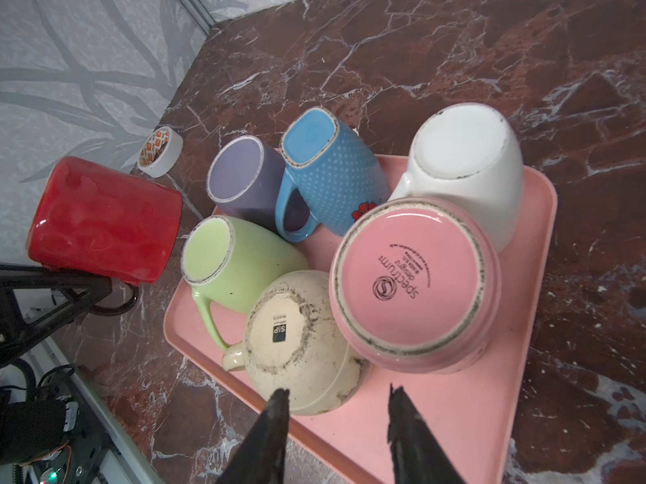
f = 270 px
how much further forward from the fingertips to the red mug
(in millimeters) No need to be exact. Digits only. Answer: 140
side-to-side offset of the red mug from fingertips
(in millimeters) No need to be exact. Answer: 178 left
